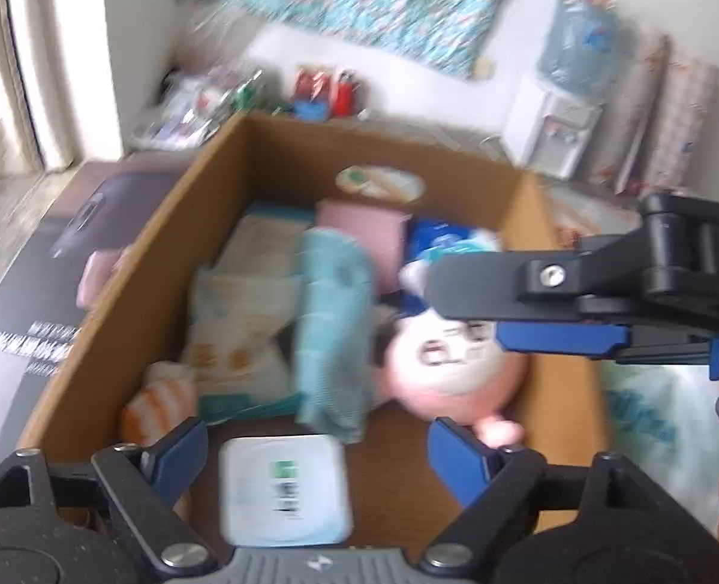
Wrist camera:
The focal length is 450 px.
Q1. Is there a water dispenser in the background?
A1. Yes, a white dispenser with a blue water bottle on top stands in the background.

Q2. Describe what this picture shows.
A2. A robot gripper with blue pads reaches over an open cardboard box holding a teal cloth, a pink and white round plush toy, some packets, an orange striped cloth and a white square container.

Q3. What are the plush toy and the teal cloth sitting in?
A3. They are sitting in an open brown cardboard box.

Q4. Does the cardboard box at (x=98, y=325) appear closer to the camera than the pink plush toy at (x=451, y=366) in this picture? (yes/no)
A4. yes

